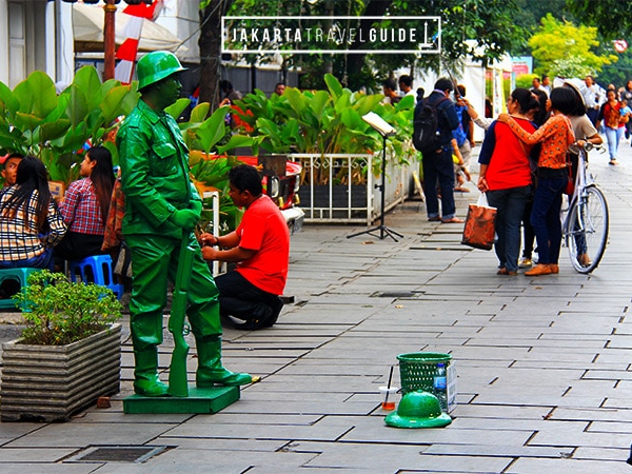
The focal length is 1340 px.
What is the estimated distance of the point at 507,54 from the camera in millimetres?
29623

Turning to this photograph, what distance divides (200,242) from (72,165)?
6.80 ft

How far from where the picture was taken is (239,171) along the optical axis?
956cm

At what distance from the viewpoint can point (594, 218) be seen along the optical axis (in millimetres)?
12671

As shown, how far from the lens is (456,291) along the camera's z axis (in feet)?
38.4

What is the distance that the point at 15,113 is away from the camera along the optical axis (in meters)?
10.8

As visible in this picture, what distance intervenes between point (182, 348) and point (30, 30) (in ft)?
41.2

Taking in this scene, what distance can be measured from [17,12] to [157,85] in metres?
12.0

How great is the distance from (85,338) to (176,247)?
684 mm

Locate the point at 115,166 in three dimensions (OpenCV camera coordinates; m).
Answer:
(-1.65, -0.57, 11.02)

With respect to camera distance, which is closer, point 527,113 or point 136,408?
point 136,408

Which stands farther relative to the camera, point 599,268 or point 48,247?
point 599,268

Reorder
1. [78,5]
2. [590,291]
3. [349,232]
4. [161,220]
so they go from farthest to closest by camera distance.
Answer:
[78,5]
[349,232]
[590,291]
[161,220]

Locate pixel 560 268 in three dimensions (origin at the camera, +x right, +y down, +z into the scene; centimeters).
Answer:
(240, 30, 1318)

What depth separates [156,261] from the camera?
7129 millimetres

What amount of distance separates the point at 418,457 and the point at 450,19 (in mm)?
18902

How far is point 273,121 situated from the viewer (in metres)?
17.5

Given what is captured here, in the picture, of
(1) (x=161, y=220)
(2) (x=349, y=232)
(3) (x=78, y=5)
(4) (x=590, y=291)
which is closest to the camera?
(1) (x=161, y=220)

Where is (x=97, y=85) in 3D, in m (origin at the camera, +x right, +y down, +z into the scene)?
(-1.79, -1.24, 10.98)

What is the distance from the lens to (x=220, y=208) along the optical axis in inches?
447

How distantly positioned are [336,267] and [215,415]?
6.48 meters

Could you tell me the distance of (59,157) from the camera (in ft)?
36.2

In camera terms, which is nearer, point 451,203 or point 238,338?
point 238,338
